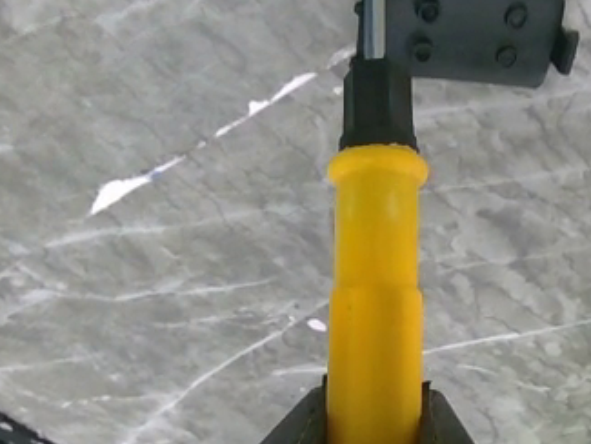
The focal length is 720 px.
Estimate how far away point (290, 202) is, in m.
0.235
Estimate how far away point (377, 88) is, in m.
0.132
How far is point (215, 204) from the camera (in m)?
0.233
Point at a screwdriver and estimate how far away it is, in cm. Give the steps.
Pixel: (377, 171)
Edges: (334, 246), (416, 247)
Size in the image = √((416 - 334)² + (247 - 246)²) = 82 px
Actual size ≈ 1.5 cm
Distance = focal length × actual size / size in the image = 720 × 1.5 / 82 = 13.2 cm
